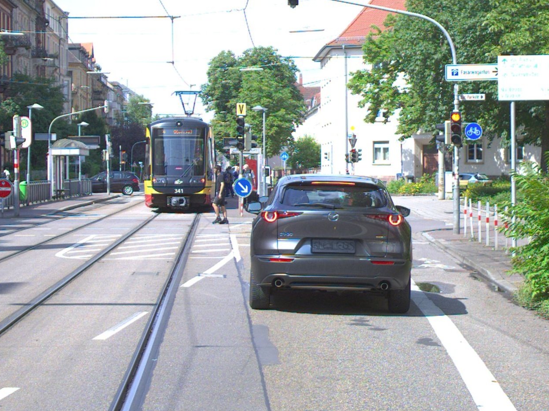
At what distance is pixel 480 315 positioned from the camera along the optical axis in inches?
671

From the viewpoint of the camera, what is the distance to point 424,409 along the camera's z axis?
991 centimetres

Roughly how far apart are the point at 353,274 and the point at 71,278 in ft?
21.1

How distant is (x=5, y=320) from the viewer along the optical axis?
602 inches

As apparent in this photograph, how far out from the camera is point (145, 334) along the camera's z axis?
13979 millimetres

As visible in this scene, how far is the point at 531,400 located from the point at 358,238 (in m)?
5.58

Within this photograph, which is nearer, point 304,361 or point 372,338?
point 304,361

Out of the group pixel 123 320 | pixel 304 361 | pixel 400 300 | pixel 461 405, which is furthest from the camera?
pixel 400 300

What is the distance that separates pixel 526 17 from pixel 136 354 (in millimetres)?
34491

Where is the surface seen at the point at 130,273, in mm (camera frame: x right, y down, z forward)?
(-2117, 991, 22183)

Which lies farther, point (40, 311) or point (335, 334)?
point (40, 311)

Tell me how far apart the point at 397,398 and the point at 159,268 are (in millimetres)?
13160

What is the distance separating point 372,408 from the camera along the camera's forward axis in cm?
1002

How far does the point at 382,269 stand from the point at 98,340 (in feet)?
12.0

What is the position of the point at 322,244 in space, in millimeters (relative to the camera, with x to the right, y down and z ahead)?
(517, 420, 16131)

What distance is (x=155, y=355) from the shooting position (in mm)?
12947

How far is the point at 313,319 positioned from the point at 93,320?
2318 mm

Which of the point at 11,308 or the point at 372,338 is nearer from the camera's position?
the point at 372,338

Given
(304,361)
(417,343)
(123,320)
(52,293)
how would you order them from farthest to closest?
(52,293) > (123,320) > (417,343) > (304,361)

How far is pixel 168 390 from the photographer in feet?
34.5

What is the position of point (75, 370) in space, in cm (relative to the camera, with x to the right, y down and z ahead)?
(-151, 125, 1144)

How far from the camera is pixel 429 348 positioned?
13479 millimetres

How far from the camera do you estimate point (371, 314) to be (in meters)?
16.6
